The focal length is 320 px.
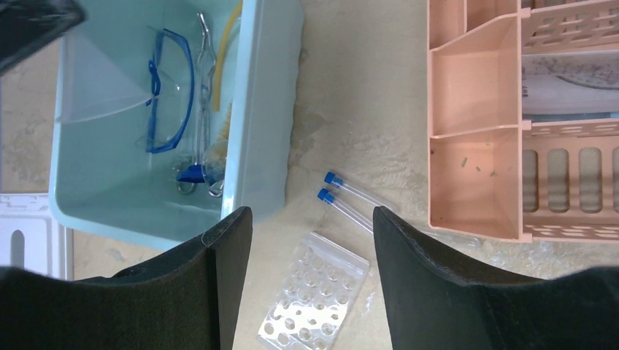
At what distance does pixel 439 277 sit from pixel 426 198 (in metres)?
0.272

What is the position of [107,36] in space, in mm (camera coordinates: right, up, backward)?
(-217, 151, -327)

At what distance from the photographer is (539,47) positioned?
27.6 centimetres

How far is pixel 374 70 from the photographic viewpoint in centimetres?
34.6

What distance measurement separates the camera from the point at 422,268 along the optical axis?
0.081 meters

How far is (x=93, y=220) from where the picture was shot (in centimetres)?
28.8

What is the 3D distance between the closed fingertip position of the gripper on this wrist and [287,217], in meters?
0.234

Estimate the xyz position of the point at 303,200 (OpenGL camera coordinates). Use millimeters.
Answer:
(-14, -23, -373)

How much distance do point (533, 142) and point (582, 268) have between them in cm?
12.3

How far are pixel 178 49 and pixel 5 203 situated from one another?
0.452m

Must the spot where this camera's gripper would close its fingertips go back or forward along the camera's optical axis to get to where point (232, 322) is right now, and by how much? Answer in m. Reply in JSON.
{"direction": "back", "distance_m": 0.035}

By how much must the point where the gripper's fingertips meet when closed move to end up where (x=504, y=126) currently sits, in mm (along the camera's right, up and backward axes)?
(138, 54, -78)

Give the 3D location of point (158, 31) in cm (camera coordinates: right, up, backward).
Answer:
(-18.5, 17.6, -37.2)

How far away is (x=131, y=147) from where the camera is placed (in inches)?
13.97

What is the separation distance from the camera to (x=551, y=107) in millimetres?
250

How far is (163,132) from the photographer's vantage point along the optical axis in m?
0.381

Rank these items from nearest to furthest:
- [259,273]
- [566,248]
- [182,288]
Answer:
[182,288] < [566,248] < [259,273]

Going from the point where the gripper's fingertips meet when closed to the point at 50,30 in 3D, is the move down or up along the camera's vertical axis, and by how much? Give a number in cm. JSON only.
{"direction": "up", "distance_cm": 10.7}

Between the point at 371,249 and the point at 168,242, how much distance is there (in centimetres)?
20.4

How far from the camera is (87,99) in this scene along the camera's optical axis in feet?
1.043

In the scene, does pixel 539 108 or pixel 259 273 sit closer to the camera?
pixel 539 108

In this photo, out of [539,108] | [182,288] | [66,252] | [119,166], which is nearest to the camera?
[182,288]

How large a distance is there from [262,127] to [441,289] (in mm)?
238

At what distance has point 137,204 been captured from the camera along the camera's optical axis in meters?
0.347

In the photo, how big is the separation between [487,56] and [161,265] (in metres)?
0.313

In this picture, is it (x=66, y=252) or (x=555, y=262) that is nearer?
(x=555, y=262)

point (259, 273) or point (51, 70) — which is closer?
point (259, 273)
